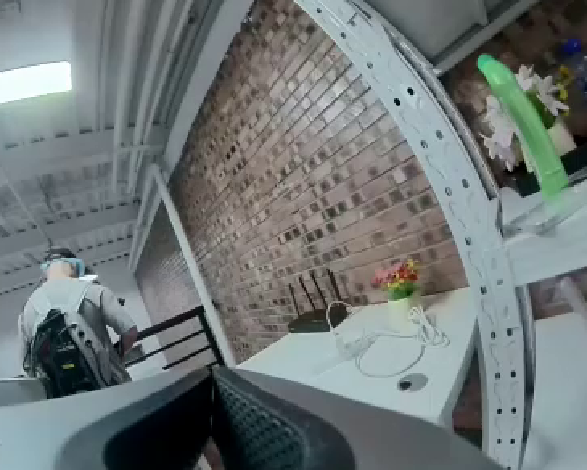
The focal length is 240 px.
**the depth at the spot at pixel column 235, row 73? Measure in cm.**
Close to 125.0 centimeters.

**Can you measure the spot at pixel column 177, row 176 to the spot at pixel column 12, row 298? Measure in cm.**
Around 446.1 centimeters.

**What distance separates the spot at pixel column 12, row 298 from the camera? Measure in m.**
Depth: 2.464 meters.

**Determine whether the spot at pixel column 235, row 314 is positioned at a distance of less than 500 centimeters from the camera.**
Yes.

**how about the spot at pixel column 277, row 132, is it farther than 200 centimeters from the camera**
No.

